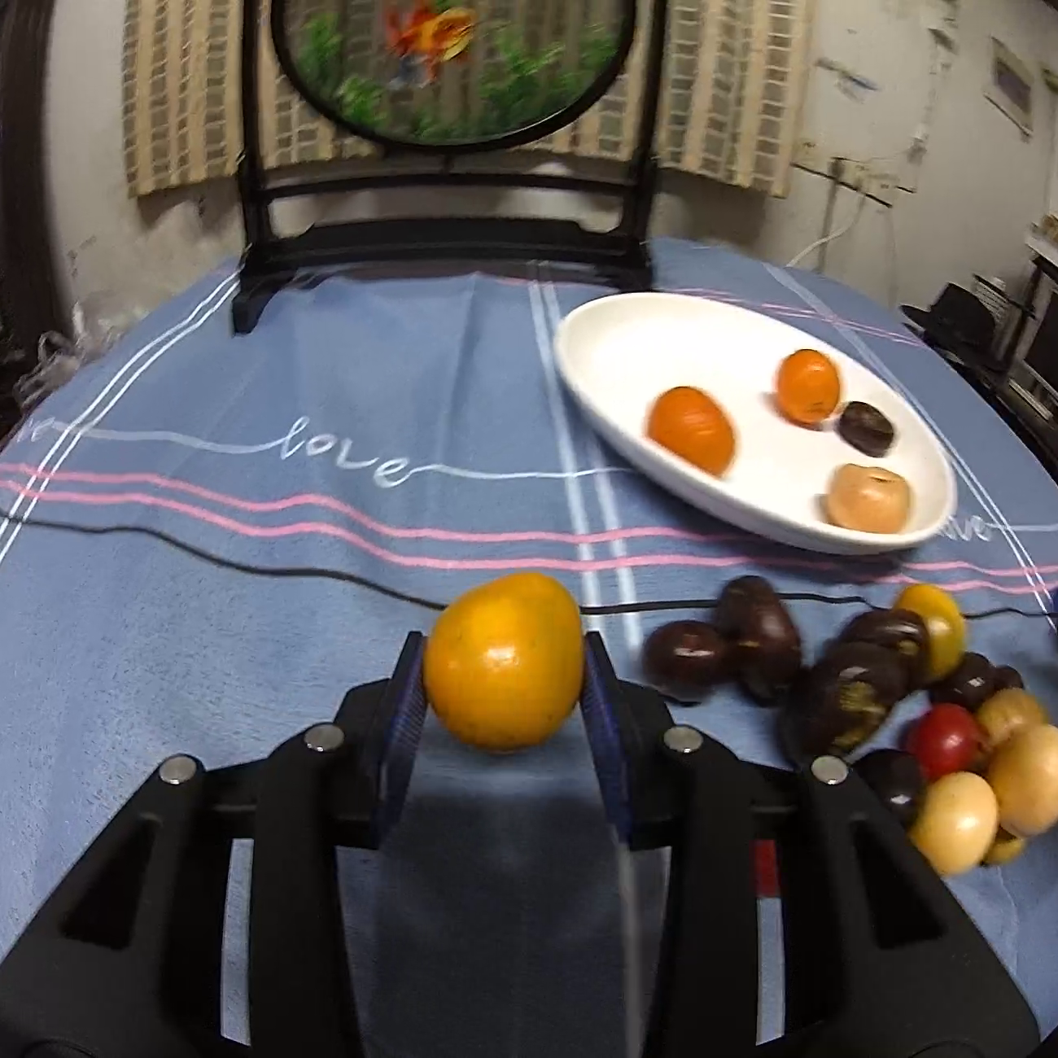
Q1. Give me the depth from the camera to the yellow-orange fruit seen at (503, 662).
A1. The yellow-orange fruit seen at (503, 662) has a depth from the camera of 9.6 cm.

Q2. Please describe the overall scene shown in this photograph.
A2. A black two-fingered gripper holds a rounded yellow-orange item over a table covered with a blue cloth bearing pink and white lines. To the right are a white dish containing several small items and a pile of dark brown, tan, red and yellow fruit-like objects. Behind them stands a black frame with a rounded panel decorated with a goldfish and green plants, in front of a patterned curtain.

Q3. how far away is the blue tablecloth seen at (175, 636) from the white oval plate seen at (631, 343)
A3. A straight line from the white oval plate seen at (631, 343) to the blue tablecloth seen at (175, 636) would be 30.1 cm long.

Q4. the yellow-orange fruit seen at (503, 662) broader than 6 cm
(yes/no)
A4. No.

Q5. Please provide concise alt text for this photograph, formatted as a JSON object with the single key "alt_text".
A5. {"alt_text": "A black gripper holds a yellow-orange fruit above a blue tablecloth, near a white dish and a pile of assorted fruit-like items."}

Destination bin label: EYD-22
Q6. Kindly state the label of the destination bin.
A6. EYD-22

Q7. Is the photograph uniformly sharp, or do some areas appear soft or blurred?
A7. Some areas appear soft or blurred, so the image is not uniformly sharp.

